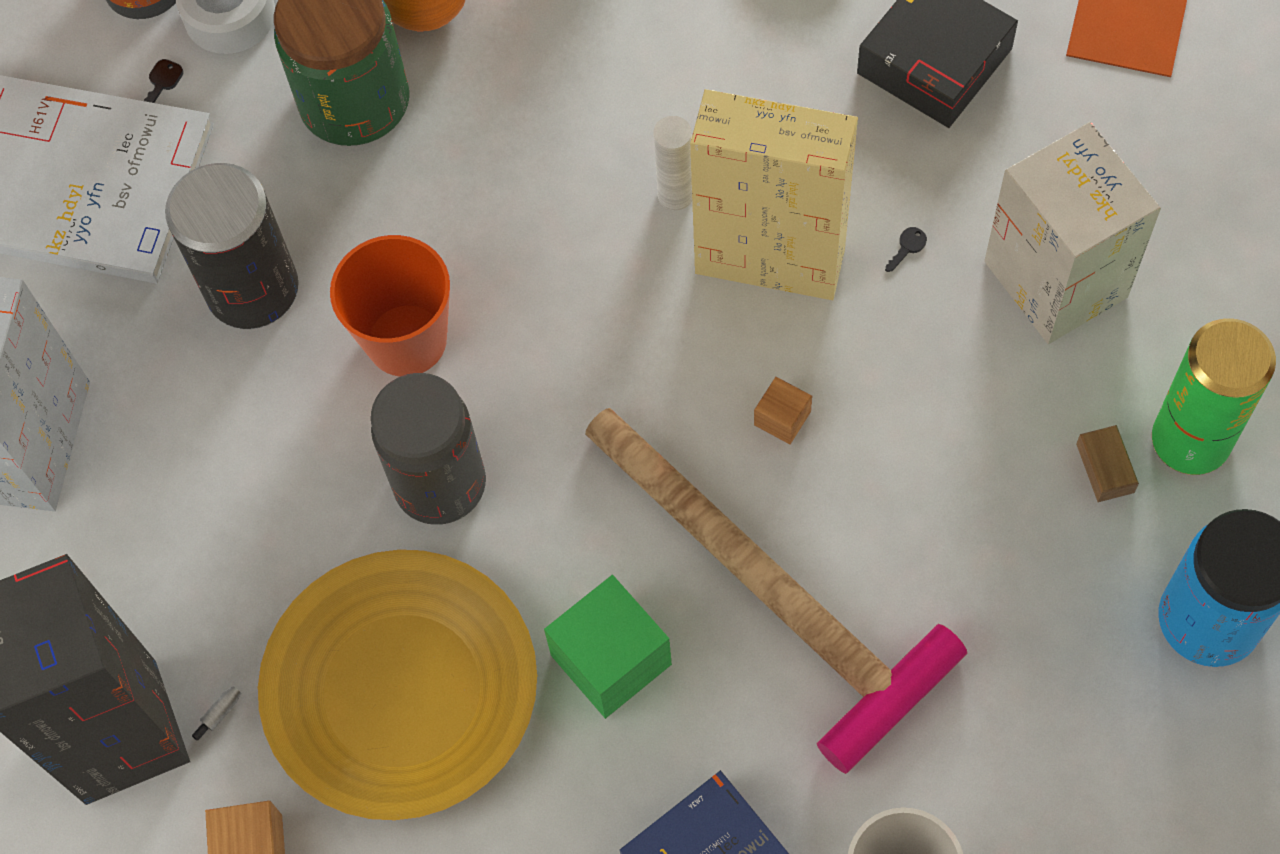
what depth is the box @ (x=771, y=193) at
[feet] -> 4.5
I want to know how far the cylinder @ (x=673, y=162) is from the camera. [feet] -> 4.8
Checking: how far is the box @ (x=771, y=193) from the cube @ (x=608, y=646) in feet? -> 1.0
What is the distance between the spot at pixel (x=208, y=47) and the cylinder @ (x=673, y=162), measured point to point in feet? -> 1.2
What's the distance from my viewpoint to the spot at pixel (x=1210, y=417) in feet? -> 4.4
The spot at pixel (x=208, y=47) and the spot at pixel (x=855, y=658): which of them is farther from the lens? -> spot at pixel (x=208, y=47)
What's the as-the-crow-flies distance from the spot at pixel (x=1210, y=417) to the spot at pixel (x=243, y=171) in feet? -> 2.1
